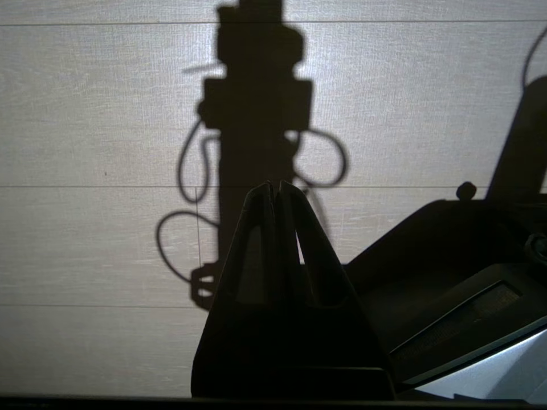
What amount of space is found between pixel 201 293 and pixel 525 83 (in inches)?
19.46

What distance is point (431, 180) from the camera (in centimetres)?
49.9

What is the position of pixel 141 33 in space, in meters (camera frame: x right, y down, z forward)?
(-0.151, -0.197, 0.412)

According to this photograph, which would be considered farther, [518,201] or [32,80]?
[518,201]

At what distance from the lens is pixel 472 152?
48.8cm

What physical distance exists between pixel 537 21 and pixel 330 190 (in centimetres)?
29.1

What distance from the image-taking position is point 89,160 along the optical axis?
0.461 m

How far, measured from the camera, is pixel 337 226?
1.693 ft

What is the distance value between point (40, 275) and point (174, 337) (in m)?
0.224

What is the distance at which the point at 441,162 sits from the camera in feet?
1.610

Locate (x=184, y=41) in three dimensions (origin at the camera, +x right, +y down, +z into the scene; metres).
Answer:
(-0.103, -0.188, 0.419)

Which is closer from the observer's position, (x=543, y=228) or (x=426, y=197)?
(x=543, y=228)

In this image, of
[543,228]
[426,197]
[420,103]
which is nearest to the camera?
[543,228]

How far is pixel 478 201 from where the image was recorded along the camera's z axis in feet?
1.683

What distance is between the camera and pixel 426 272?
0.538 m

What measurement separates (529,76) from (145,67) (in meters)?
0.451

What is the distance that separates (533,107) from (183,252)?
481 millimetres

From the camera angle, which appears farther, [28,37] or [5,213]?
[5,213]

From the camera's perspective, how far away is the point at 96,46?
16.30 inches

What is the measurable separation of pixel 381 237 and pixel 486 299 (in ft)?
0.650

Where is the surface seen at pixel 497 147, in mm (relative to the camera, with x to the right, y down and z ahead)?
(279, -72, 487)

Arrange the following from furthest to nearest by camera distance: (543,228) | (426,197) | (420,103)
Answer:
1. (426,197)
2. (420,103)
3. (543,228)

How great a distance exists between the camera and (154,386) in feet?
2.000
